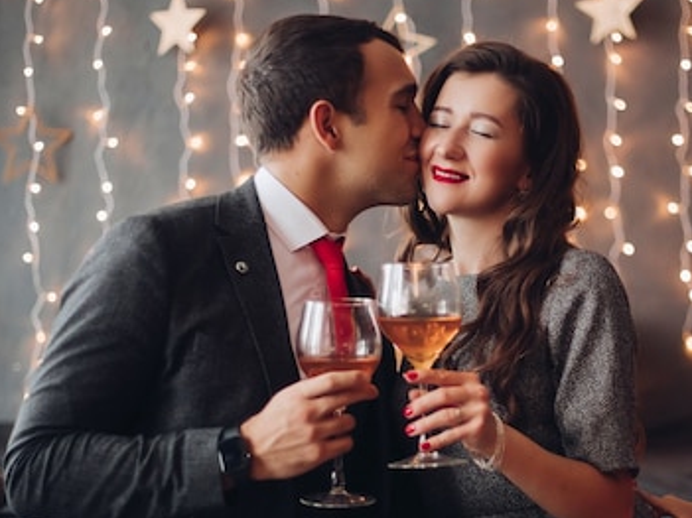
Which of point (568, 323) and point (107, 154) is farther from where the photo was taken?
point (107, 154)

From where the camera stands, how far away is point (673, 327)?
4771 millimetres

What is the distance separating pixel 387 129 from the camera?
79.3 inches

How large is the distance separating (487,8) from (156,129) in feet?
4.94

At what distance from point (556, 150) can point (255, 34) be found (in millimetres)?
3259

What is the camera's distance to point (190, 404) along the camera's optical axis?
1.72 m

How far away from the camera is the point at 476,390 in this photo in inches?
58.4

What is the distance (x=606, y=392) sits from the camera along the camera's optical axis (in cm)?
172

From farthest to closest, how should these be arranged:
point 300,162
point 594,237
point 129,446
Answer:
point 594,237 → point 300,162 → point 129,446

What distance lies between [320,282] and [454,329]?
40 cm

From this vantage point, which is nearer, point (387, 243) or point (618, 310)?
point (618, 310)

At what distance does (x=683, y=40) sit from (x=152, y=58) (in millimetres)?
2251

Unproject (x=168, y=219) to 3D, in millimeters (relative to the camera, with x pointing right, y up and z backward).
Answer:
(-267, 59, -1806)

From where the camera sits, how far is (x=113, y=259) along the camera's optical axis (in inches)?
68.3

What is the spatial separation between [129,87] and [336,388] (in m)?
3.91

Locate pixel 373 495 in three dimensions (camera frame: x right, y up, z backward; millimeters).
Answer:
(45, -387, -1899)

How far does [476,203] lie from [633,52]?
3.10m

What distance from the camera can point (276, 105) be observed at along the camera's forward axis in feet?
6.59

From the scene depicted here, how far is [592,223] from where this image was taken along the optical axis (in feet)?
15.8

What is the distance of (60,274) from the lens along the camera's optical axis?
5.20 meters

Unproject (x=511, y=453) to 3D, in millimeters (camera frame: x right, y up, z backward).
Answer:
(222, -263, -1551)

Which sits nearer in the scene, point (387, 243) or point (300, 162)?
point (300, 162)

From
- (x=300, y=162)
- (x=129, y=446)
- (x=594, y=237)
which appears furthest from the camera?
(x=594, y=237)
